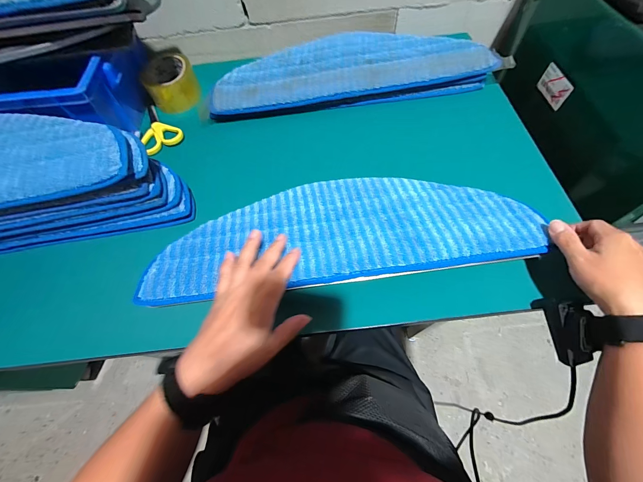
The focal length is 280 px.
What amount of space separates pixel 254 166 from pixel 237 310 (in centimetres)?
44.2

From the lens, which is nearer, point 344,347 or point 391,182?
point 391,182

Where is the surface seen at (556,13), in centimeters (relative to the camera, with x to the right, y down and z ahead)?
(40.6, -39.2, 48.5)

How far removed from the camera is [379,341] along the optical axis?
526 mm

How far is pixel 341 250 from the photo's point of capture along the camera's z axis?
1.151ft

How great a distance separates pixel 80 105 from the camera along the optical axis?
40.4cm

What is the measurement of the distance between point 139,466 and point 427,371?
36.64 inches

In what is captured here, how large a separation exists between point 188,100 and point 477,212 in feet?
1.827

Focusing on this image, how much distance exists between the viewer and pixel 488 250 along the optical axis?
1.107ft

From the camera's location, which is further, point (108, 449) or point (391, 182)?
point (391, 182)

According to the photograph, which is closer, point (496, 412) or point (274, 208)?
point (274, 208)

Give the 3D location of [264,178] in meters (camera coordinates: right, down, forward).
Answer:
(-0.133, -0.147, 0.658)

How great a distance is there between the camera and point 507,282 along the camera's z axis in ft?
1.257

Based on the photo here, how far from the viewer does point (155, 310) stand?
90.4 centimetres

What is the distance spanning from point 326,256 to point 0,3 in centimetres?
51.2

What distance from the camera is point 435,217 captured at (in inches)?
14.49

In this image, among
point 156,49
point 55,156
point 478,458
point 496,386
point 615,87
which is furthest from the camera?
point 496,386

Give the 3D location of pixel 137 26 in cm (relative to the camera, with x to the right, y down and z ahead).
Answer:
(-36.2, -42.1, 55.4)

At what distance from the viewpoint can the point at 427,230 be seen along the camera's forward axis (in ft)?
1.171

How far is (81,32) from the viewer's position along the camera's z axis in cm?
41.0

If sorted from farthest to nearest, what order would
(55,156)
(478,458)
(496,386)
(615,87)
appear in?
(496,386)
(478,458)
(615,87)
(55,156)

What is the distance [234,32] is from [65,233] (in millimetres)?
491

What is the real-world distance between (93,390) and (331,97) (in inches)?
49.05
